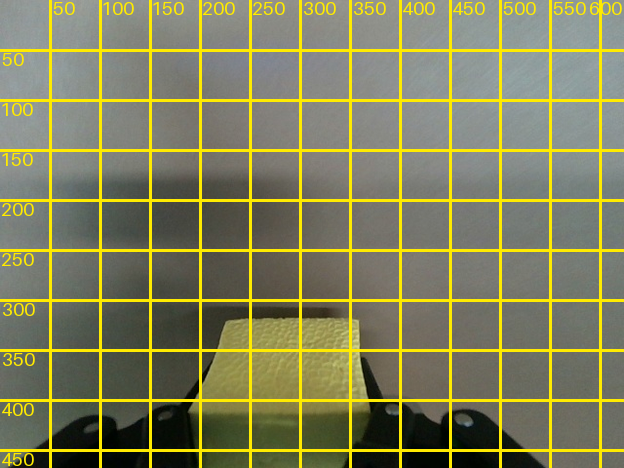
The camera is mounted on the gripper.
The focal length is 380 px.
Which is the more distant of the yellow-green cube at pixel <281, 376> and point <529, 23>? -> Point <529, 23>
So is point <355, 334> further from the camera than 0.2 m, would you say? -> No
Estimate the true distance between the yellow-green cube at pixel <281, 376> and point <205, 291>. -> 0.083 m
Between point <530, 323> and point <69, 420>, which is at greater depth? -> Point <69, 420>
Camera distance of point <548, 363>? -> 0.184 m
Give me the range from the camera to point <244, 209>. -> 0.178 m
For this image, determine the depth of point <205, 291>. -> 0.191 m
